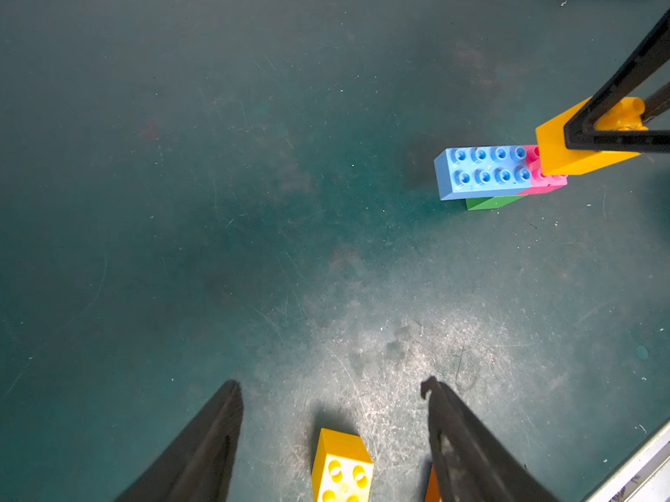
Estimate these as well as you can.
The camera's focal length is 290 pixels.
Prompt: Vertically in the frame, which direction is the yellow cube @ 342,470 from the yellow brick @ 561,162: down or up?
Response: down

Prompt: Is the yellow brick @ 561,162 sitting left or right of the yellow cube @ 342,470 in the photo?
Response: right

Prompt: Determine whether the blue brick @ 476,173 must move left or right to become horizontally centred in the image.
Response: left

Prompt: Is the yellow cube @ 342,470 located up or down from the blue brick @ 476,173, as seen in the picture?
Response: down

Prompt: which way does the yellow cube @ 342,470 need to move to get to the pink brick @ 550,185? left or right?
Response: right

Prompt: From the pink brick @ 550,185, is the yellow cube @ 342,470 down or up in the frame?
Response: down

